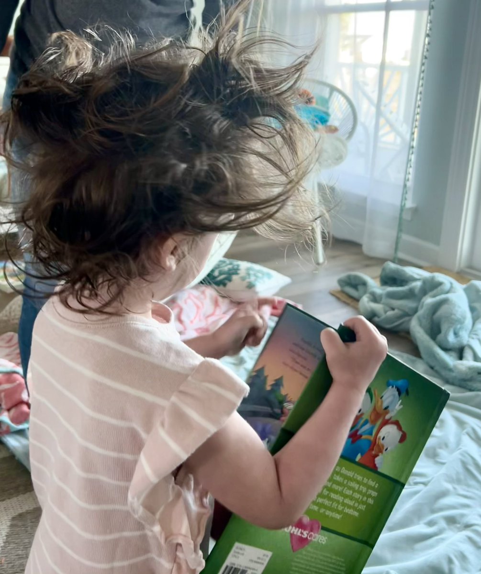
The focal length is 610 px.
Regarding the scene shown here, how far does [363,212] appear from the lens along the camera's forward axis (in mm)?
2588

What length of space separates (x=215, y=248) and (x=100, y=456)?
1.20m

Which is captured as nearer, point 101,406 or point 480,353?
point 101,406

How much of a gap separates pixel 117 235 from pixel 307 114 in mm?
667

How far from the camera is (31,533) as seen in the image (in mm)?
1017

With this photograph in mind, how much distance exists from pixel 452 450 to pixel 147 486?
89cm

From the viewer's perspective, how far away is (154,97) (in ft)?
1.84

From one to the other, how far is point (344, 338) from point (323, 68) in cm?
215

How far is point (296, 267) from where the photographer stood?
228 cm

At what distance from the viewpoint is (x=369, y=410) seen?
677 mm

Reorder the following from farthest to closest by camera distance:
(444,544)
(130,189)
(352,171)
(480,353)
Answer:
(352,171) > (480,353) > (444,544) > (130,189)

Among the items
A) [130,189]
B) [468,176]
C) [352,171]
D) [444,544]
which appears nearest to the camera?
[130,189]

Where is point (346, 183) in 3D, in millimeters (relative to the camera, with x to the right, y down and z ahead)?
(451, -440, 2598)

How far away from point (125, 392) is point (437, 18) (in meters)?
1.98

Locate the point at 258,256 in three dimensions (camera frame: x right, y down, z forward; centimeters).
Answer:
(7, -12, 242)

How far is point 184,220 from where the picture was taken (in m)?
0.53

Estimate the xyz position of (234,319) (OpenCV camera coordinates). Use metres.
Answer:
(-0.01, 0.04, 0.79)

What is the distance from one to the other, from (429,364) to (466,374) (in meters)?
0.12

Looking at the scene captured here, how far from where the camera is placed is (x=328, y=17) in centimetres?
248

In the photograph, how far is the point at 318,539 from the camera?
72 cm

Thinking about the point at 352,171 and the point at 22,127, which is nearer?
the point at 22,127

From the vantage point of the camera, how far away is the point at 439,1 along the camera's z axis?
6.70ft
